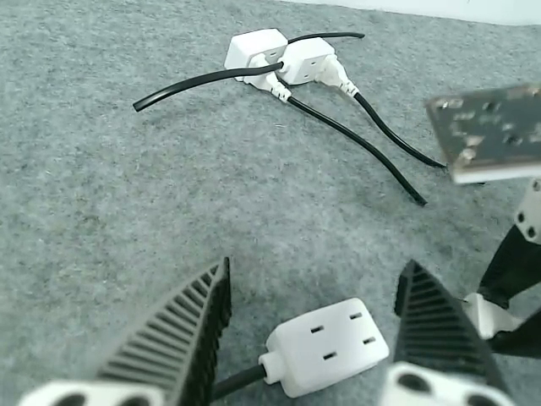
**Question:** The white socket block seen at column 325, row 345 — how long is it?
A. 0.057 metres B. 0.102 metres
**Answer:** A

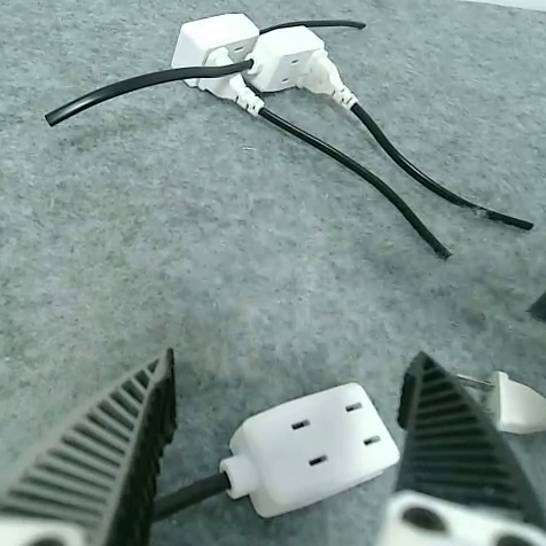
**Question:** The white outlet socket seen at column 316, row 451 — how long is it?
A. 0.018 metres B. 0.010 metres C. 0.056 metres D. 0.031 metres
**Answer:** C

